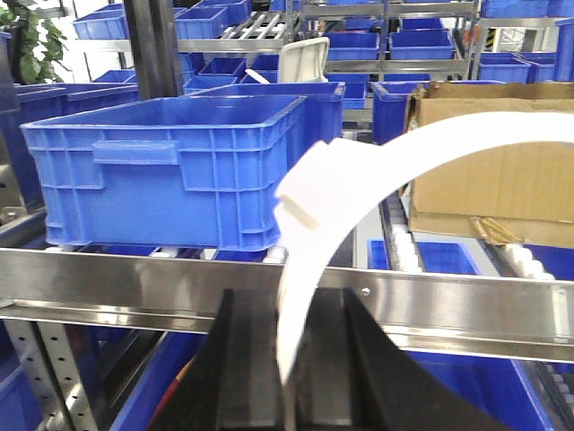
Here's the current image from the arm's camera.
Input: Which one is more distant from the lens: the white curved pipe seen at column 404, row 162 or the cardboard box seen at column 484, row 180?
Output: cardboard box
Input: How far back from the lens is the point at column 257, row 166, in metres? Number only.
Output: 0.524
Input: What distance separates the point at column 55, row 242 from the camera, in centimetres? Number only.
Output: 58.7
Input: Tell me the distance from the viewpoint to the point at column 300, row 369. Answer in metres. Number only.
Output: 0.089
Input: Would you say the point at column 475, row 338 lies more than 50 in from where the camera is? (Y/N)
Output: N.
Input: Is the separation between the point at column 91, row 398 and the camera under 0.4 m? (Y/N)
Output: N.
